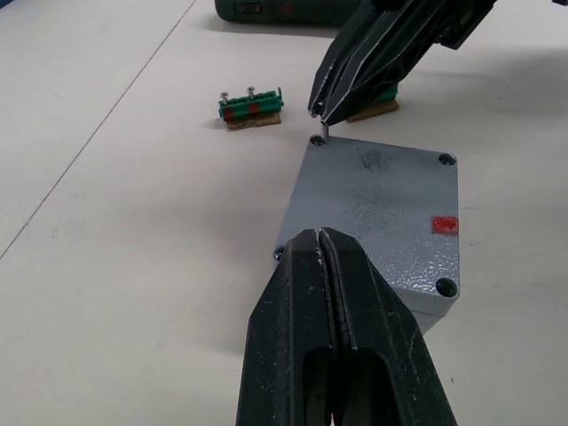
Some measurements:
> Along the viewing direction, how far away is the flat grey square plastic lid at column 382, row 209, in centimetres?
13.7 cm
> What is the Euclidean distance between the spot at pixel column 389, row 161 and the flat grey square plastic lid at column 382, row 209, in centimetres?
2.5 cm
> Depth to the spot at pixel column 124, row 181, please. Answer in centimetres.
23.4 cm
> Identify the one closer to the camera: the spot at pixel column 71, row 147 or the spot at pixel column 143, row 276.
the spot at pixel column 143, row 276
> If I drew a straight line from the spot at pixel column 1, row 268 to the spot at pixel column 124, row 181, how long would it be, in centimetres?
8.6 cm
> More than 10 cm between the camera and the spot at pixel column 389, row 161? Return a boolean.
true
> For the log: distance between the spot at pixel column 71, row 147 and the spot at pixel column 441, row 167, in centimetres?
25.4 cm
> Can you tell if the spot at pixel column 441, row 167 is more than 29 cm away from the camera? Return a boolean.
false
